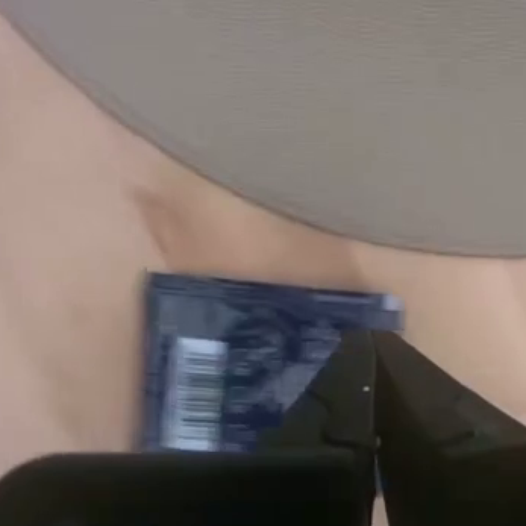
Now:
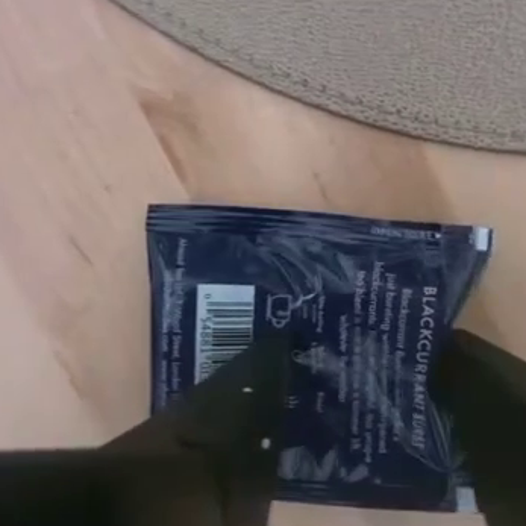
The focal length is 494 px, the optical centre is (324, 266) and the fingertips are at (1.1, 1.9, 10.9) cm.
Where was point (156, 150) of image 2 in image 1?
[148, 229]
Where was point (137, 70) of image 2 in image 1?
[136, 172]
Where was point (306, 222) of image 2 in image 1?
[267, 288]
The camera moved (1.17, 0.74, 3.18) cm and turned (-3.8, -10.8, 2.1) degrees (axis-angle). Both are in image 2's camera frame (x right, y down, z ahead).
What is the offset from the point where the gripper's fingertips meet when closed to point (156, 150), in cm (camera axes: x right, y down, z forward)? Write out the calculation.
In image 1: (148, 229)
Lens distortion: small
With the camera's turn undone = (148, 229) rotated by (3.8, 10.8, -2.1) degrees = (245, 203)
Shift in x = 245 − 156 = 89 px
Pixels from centre = 245 − 324 = -79 px
Depth = (focal length × move right − pixels from centre × move ahead) ÷ shift = (494 × 1.17 − (-79) × 3.18) ÷ 89 = (577.98 − (-251.22)) ÷ 89 = 829.2 ÷ 89 = 9.3 cm
Right of the camera = (x − centre x) × depth ÷ focal length = (156 − 324) × 9.3 ÷ 494 = -3.2 cm
Down from the camera = (y − centre y) × depth ÷ focal length = (150 − 266) × 9.3 ÷ 494 = -2.2 cm
From the fingertips = (right, down, depth) − fingertips = (-3.2, -2.2, 9.3) − (1.1, 1.9, 10.9) = (-4.3, -4.1, -1.6) cm
Between the fingers? no
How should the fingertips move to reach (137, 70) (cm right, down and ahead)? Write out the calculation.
In image 1: (136, 172)
Lens distortion: small
With the camera's turn undone = (136, 172) rotated by (3.8, 10.8, -2.1) degrees = (231, 148)
Shift in x = 231 − 137 = 94 px
Pixels from centre = 231 − 324 = -93 px
Depth = (focal length × move right − pixels from centre × move ahead) ÷ shift = (494 × 1.17 − (-93) × 3.18) ÷ 94 = (577.98 − (-295.74)) ÷ 94 = 873.72 ÷ 94 = 9.3 cm
Right of the camera = (x − centre x) × depth ÷ focal length = (137 − 324) × 9.3 ÷ 494 = -3.5 cm
Down from the camera = (y − centre y) × depth ÷ focal length = (70 − 266) × 9.3 ÷ 494 = -3.7 cm
From the fingertips = (right, down, depth) − fingertips = (-3.5, -3.7, 9.3) − (1.1, 1.9, 10.9) = (-4.6, -5.6, -1.6) cm
Between the fingers? no
